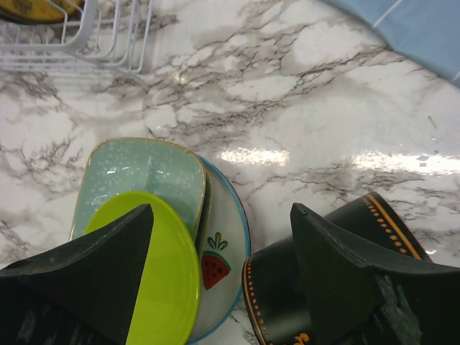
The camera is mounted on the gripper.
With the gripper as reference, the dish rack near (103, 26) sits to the left.
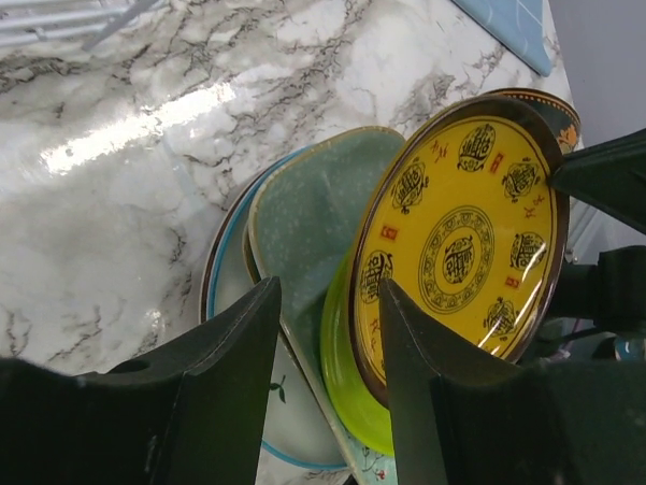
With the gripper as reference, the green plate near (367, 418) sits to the right.
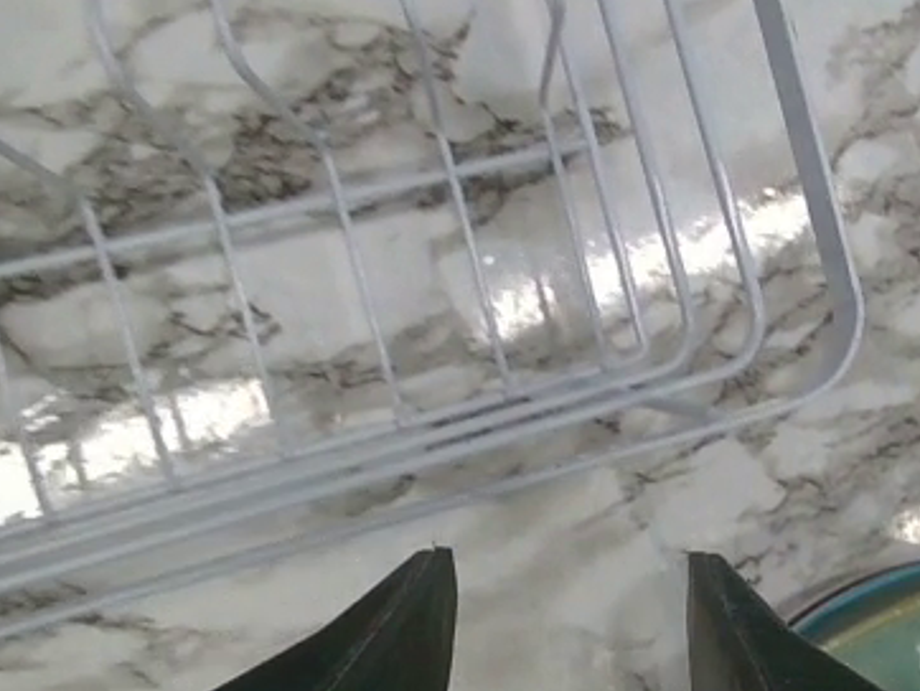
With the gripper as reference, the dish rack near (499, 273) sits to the left.
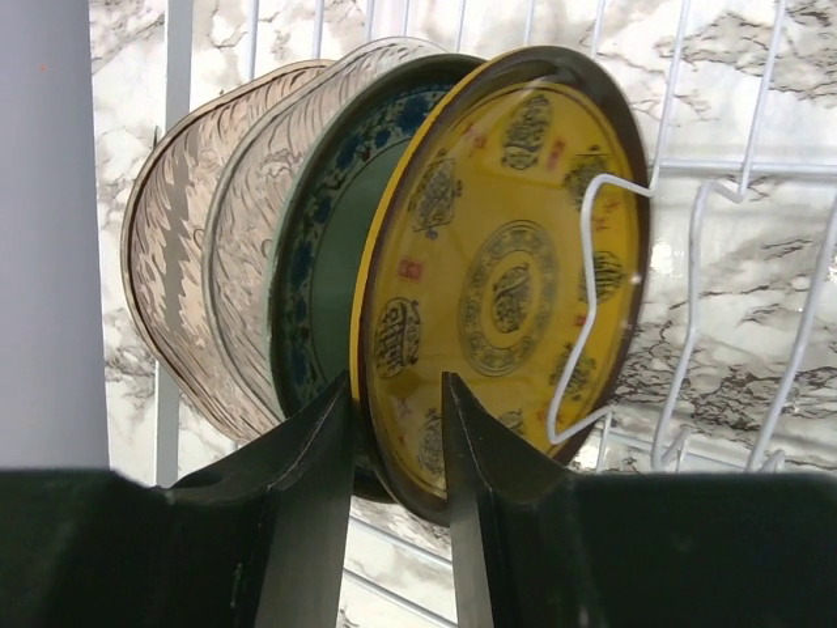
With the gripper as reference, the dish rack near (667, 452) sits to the right.
